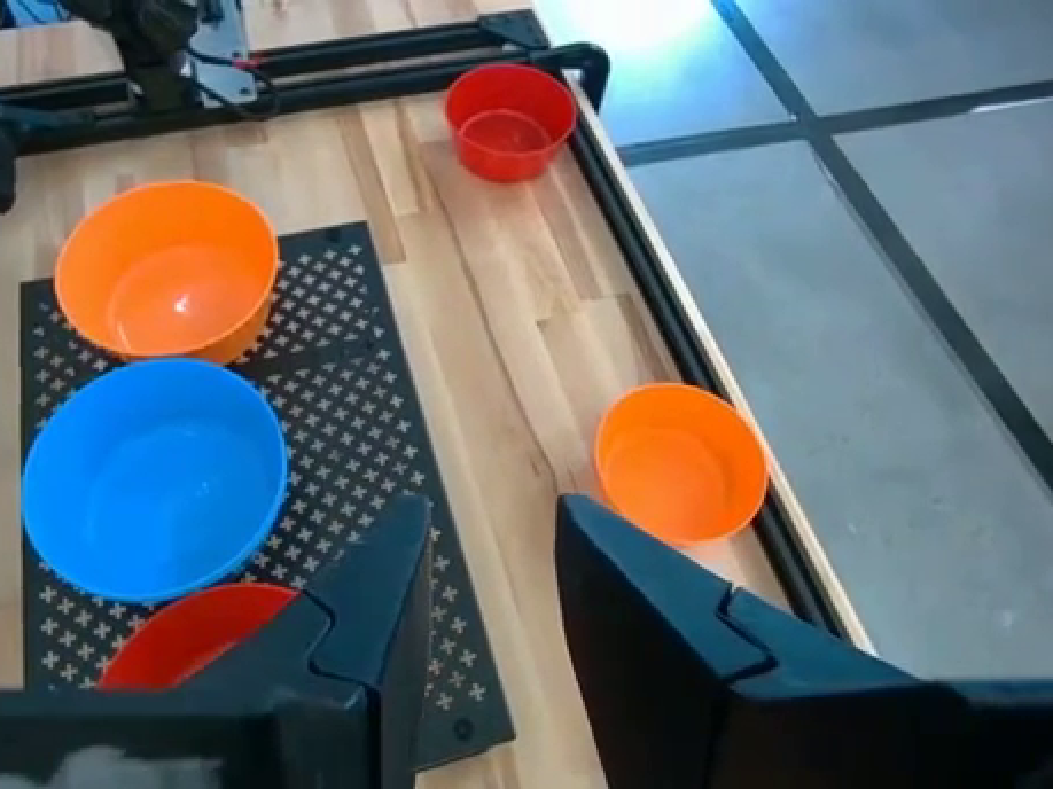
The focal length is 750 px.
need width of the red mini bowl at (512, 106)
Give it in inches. About 4.6 in.
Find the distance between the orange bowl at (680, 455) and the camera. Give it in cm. About 56.1 cm.
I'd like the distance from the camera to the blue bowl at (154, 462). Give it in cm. About 38.5 cm.
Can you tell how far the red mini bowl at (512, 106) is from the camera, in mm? About 724 mm.
